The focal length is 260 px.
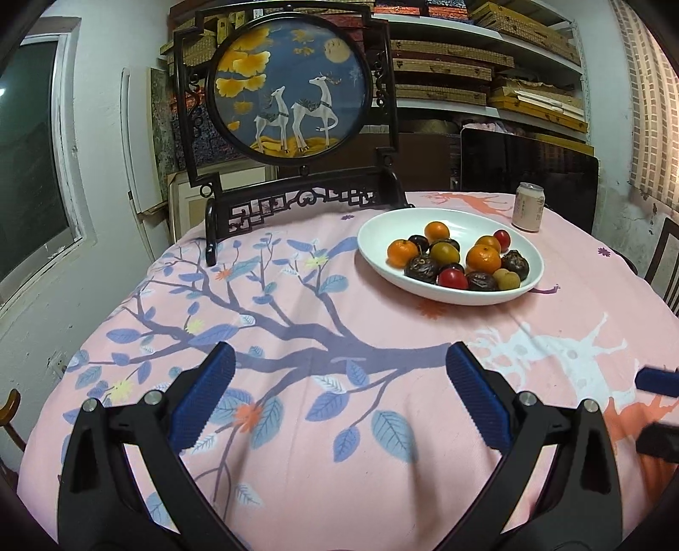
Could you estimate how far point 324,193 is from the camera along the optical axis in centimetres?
48.8

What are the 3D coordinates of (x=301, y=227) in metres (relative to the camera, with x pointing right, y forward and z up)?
(-0.068, 0.468, 0.076)

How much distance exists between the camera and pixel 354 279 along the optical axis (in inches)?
12.13

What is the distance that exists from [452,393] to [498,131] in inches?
53.49

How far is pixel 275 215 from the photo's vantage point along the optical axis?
528 millimetres

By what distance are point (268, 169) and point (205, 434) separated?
3.842ft

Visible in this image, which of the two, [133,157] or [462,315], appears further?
[133,157]

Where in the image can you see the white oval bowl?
(373, 258)

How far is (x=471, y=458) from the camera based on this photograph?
121 millimetres

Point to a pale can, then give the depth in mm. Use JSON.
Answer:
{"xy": [526, 206], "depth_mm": 400}

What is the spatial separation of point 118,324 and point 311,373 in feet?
0.891

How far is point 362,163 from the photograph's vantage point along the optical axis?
114.6 cm

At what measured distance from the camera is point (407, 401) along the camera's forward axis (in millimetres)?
170

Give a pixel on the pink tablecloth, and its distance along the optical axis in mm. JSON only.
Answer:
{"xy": [297, 338], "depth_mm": 231}

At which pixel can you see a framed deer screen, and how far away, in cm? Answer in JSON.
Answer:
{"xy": [293, 89], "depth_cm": 37.0}

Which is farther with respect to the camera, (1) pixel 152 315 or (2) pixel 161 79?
(2) pixel 161 79

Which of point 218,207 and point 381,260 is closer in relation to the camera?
point 381,260

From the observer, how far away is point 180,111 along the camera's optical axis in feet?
1.024

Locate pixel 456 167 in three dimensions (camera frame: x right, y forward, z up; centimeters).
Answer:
(56.3, 109.6, 48.9)

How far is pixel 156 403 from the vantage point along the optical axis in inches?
2.32

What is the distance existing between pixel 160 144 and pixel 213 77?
1177 mm
